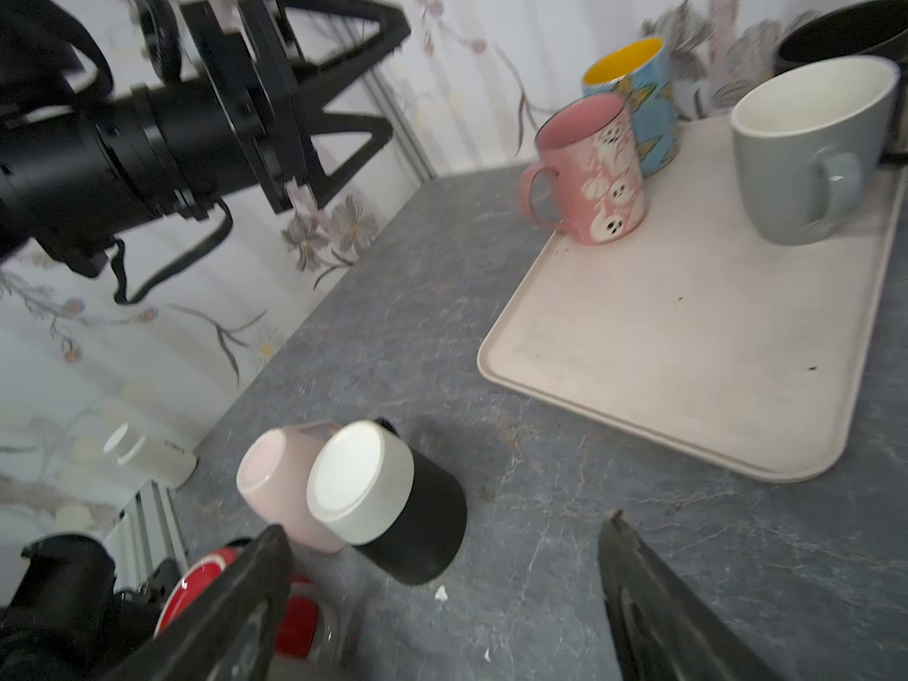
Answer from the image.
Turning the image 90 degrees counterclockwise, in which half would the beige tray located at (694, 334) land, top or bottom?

top

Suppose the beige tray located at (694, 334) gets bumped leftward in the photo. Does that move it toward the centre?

yes

